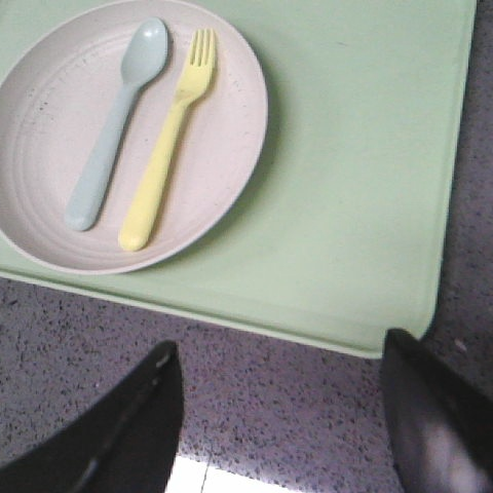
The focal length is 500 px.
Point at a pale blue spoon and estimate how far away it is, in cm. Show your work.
Pixel: (143, 62)
Edge pixels: (70, 227), (161, 21)
Size in the image = √((161 − 70)² + (227 − 21)²) = 225 px
Real size ≈ 16.0 cm
Depth = focal length × real size / size in the image = 500 × 16.0 / 225 = 35.6 cm
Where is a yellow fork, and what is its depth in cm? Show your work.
Pixel: (193, 84)
Edge pixels: (129, 250), (212, 31)
Size in the image = √((212 − 129)² + (250 − 31)²) = 234 px
Real size ≈ 16.3 cm
Depth = focal length × real size / size in the image = 500 × 16.3 / 234 = 34.8 cm
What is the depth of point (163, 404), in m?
0.095
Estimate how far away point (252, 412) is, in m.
0.284
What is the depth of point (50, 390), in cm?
30.5
